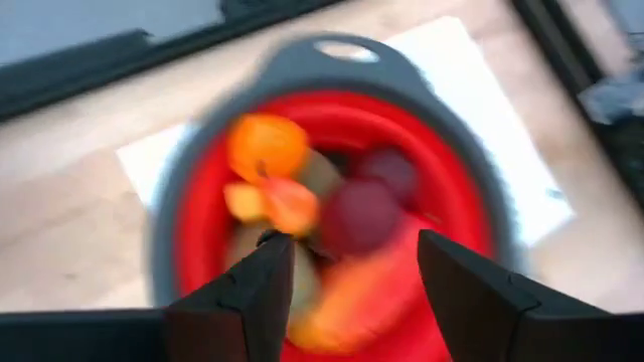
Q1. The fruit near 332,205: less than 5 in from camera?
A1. No

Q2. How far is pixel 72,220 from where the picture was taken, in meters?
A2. 0.337 m

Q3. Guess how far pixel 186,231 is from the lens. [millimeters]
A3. 168 mm

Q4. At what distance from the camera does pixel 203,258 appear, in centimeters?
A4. 16.8 cm

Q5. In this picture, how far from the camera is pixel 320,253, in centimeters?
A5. 19.2 cm

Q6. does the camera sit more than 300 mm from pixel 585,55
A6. Yes

